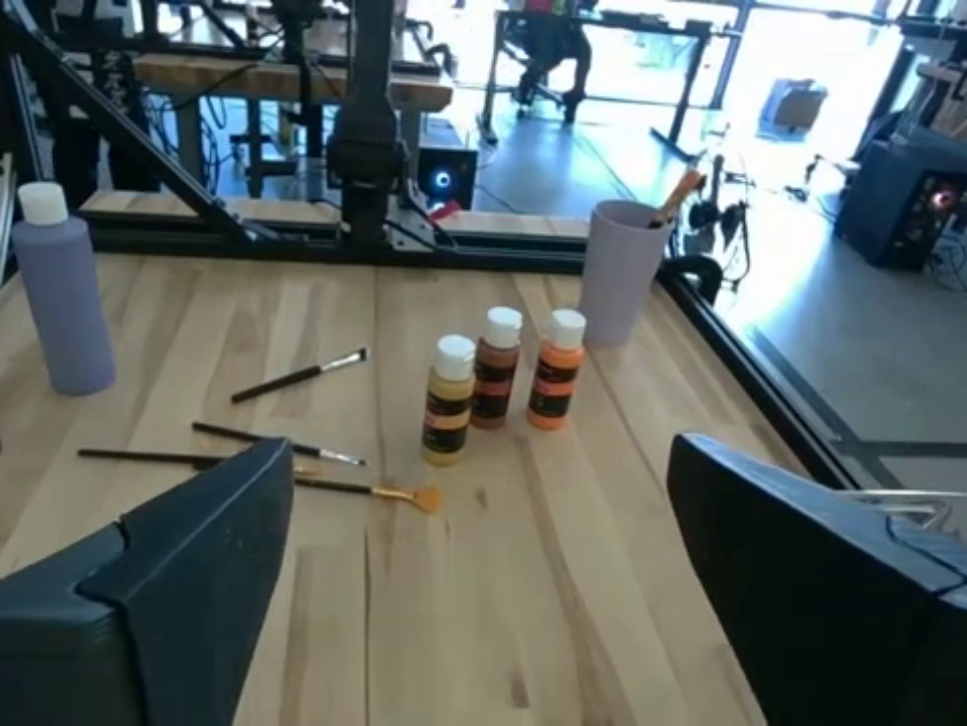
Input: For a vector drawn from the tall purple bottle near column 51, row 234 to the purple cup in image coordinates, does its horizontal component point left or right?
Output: Right.
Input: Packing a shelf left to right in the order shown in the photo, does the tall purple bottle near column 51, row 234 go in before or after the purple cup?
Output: Before.
